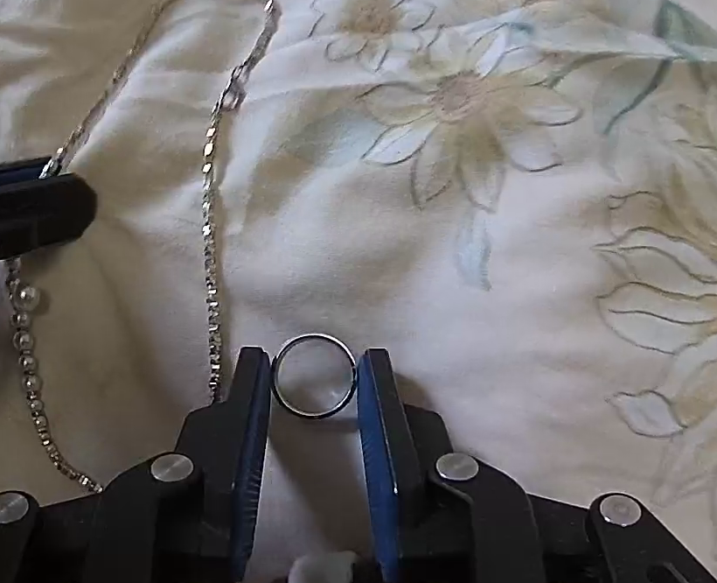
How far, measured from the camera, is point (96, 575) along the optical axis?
57mm

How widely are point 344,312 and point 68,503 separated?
77 mm

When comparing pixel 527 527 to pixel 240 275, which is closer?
pixel 527 527

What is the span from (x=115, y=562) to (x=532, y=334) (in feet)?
0.306

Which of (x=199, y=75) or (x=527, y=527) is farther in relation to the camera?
(x=199, y=75)

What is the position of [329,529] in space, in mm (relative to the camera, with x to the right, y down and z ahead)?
(-6, 54, 114)

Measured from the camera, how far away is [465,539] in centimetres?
7.0

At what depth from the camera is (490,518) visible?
0.232 feet

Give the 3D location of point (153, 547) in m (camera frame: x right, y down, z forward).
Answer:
(-0.027, 0.036, 0.064)

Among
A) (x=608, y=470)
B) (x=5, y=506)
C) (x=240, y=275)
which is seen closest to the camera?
(x=5, y=506)

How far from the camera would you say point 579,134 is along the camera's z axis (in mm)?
129

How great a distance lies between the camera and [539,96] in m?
0.134

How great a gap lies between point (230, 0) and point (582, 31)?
11.7 centimetres

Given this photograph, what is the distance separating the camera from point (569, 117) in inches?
5.14

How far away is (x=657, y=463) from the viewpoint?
0.356 feet

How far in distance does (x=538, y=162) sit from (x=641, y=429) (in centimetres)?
7.0

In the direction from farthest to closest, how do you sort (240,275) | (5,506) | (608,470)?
1. (240,275)
2. (608,470)
3. (5,506)

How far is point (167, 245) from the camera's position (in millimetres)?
137

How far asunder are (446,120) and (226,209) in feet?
0.208

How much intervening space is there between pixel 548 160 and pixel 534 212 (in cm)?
1.5

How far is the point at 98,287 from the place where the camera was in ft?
0.439

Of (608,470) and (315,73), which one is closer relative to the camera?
(608,470)

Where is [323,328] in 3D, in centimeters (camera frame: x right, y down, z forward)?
(-0.8, 0.9, 13.1)
